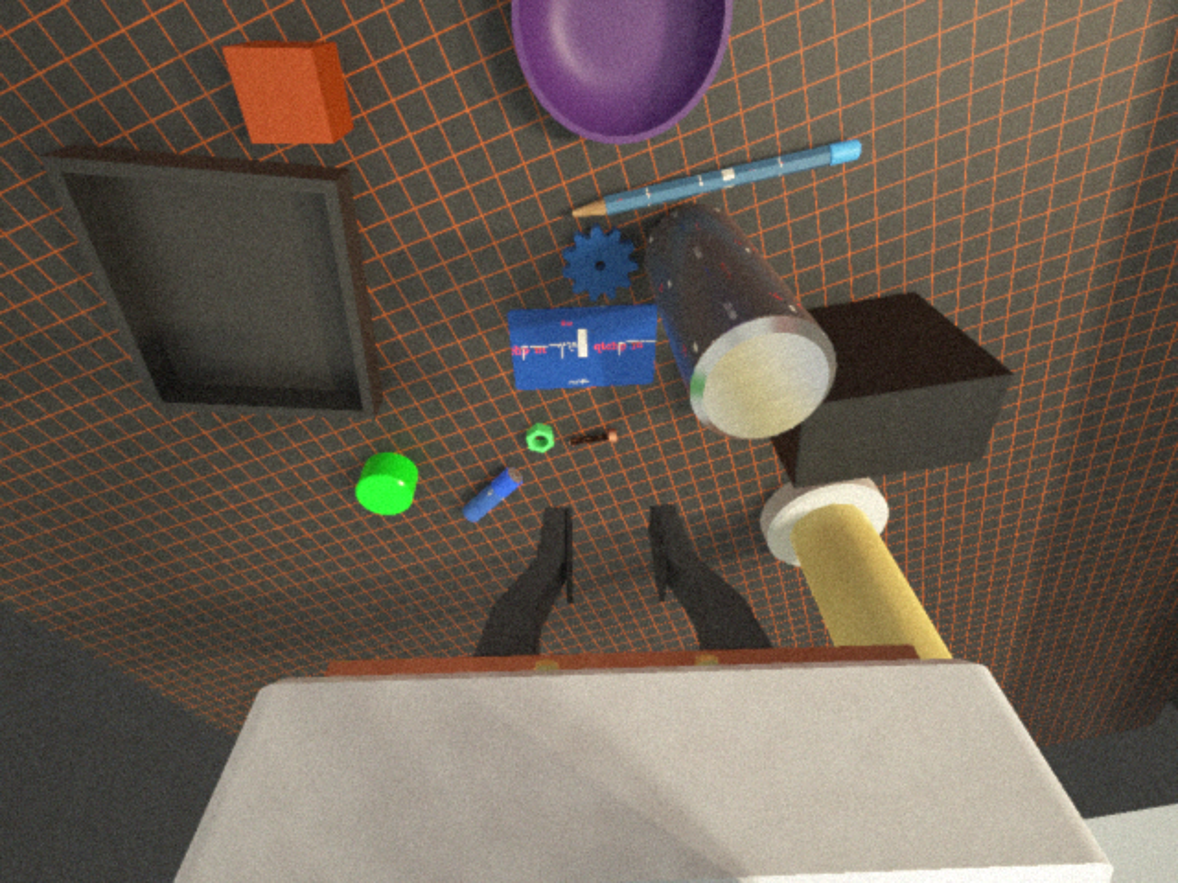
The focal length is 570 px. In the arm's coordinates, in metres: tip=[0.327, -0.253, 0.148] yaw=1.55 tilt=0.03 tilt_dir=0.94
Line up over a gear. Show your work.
Gear: pixel (595, 252)
Spot straight below the gripper: (582, 281)
Error right in the picture ≈ 0.007 m
Error up in the picture ≈ 0.016 m
Picture right, in the arm's axes = (cos(yaw), sin(yaw)) = (cos(1.55), sin(1.55)) = (0.021, 1.000)
Picture up, in the arm's axes = (-sin(yaw), cos(yaw)) = (-1.000, 0.021)
Move = error right × picture right + error up × picture up = 0.007 × (0.021, 1.000) + 0.016 × (-1.000, 0.021) = (-0.016, 0.007) m
Goal = tip + move = (0.327, -0.253) + (-0.016, 0.007) = (0.311, -0.246) m
Distance to move = √((-0.016)² + 0.007²) = 0.017 m
Lined up before moving (within 0.02 m)? 0.017 < 0.02, so yes
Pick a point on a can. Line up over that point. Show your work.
Can: pixel (735, 326)
Spot straight below the gripper: (582, 281)
Error right in the picture ≈ 0.046 m
Error up in the picture ≈ 0.035 m (measured parallel to the ground, though from here the point appears below the landing spot)
Picture right, in the arm's axes = (cos(yaw), sin(yaw)) = (cos(1.55), sin(1.55)) = (0.021, 1.000)
Picture up, in the arm's axes = (-sin(yaw), cos(yaw)) = (-1.000, 0.021)
Move = error right × picture right + error up × picture up = 0.046 × (0.021, 1.000) + 0.035 × (-1.000, 0.021) = (-0.034, 0.047) m
Goal = tip + move = (0.327, -0.253) + (-0.034, 0.047) = (0.293, -0.206) m
Distance to move = √((-0.034)² + 0.047²) = 0.058 m
Lined up before moving (within 0.02 m)? 0.058 ≥ 0.02, so no
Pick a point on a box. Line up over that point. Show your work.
Box: pixel (895, 394)
Spot straight below the gripper: (582, 281)
Error right in the picture ≈ 0.140 m
Error up in the picture ≈ -0.022 m
Picture right, in the arm's axes = (cos(yaw), sin(yaw)) = (cos(1.55), sin(1.55)) = (0.021, 1.000)
Picture up, in the arm's axes = (-sin(yaw), cos(yaw)) = (-1.000, 0.021)
Move = error right × picture right + error up × picture up = 0.140 × (0.021, 1.000) + (-0.022) × (-1.000, 0.021) = (0.025, 0.140) m
Goal = tip + move = (0.327, -0.253) + (0.025, 0.140) = (0.352, -0.113) m
Distance to move = √(0.025² + 0.140²) = 0.142 m
Lined up before moving (within 0.02 m)? 0.142 ≥ 0.02, so no
